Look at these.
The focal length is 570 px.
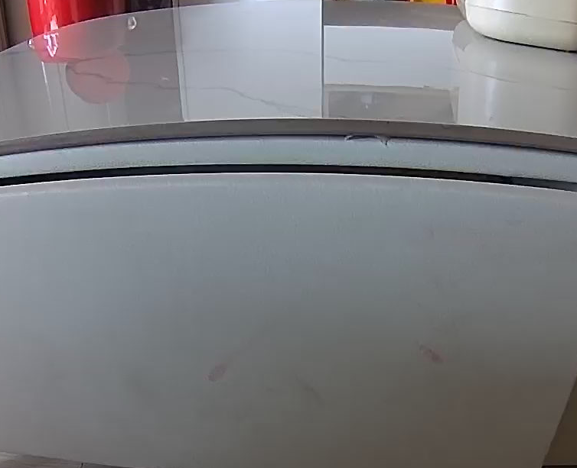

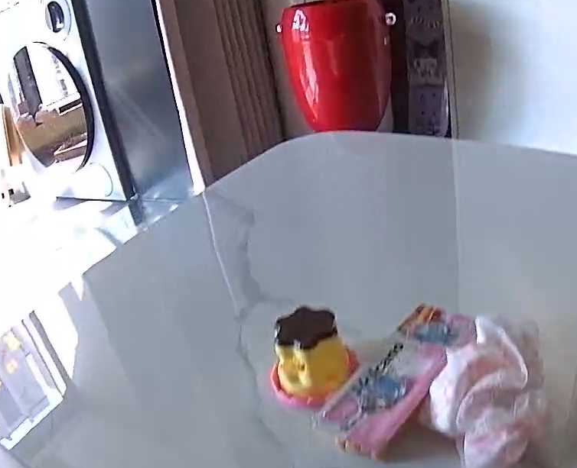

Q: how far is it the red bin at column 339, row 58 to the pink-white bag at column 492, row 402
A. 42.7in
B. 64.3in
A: A.
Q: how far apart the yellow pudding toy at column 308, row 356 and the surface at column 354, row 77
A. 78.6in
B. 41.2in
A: B.
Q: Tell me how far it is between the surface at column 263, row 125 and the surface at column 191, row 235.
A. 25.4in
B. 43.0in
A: B.
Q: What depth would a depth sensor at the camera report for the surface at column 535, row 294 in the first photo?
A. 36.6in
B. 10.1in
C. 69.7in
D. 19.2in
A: B.
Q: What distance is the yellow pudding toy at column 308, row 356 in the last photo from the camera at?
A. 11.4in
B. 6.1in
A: A.
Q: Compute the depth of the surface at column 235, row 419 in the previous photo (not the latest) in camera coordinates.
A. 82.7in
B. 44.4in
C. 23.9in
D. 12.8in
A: D.
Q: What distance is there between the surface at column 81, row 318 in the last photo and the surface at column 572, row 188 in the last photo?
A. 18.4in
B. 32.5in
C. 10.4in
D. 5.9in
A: A.
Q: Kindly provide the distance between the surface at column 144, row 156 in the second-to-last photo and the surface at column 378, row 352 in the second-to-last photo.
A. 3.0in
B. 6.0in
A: B.
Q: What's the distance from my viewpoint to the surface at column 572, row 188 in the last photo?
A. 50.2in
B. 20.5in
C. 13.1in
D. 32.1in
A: B.
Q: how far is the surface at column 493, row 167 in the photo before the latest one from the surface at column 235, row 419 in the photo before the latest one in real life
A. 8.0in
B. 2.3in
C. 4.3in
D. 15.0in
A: A.
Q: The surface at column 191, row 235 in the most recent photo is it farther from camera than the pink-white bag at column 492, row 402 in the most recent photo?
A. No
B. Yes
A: B.
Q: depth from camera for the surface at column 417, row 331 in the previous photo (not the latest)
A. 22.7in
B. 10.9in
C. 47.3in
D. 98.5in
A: B.
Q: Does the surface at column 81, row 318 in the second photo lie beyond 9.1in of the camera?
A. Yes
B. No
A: A.
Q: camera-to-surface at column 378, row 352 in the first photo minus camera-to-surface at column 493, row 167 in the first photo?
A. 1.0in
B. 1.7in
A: B.
